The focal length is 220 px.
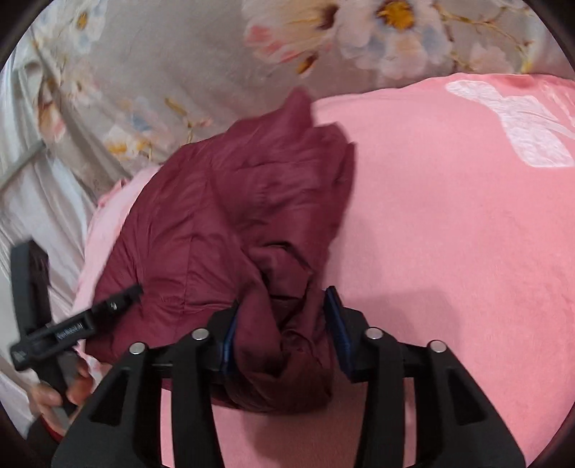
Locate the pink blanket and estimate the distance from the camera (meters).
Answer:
(449, 234), 0.123 meters

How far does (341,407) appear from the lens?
0.090 meters

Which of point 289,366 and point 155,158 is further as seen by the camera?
point 155,158

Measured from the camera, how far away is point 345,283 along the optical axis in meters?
0.143

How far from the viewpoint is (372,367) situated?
61mm

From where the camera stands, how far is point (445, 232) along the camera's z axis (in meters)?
0.125

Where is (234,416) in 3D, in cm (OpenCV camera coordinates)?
(-3.2, 11.1, 9.8)

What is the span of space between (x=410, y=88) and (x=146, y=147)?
632mm

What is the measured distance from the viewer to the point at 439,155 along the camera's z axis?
0.163 meters

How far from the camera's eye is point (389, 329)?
107mm

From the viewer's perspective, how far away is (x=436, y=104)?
0.218 metres

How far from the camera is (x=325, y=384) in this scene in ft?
0.309

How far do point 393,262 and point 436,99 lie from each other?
11.20 inches

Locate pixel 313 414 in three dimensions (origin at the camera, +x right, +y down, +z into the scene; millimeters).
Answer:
(14, 100, 91)

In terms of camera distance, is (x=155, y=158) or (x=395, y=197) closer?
(x=395, y=197)

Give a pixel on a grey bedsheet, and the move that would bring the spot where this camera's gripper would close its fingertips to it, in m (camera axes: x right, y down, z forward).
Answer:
(162, 72), offset (-0.245, -0.349, 0.163)

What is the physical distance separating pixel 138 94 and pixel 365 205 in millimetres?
508

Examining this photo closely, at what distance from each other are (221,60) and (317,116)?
201 millimetres
